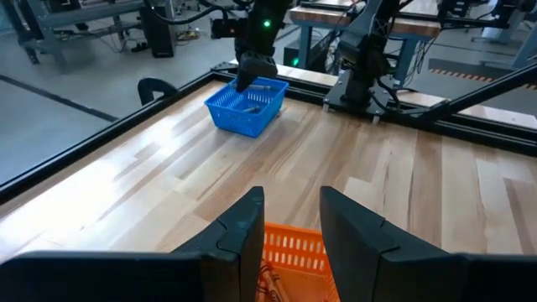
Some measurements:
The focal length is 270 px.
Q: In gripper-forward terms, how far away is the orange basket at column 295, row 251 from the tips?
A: 13.8 cm
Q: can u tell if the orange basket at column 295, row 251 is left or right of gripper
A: right
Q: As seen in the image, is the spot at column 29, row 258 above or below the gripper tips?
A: below
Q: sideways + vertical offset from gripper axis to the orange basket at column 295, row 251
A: 1.6 cm to the right, 14.0 cm down
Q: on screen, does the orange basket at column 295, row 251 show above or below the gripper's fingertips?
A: below
